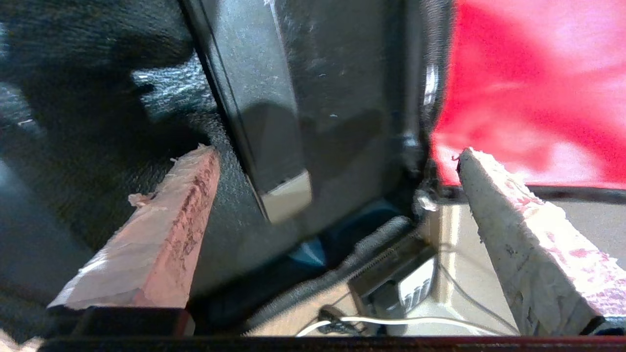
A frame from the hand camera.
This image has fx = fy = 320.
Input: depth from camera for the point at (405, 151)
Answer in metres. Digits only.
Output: 0.211
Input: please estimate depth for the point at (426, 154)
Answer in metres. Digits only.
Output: 0.209
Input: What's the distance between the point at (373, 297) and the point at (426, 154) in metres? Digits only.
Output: 0.398
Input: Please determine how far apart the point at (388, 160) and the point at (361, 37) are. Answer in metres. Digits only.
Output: 0.082
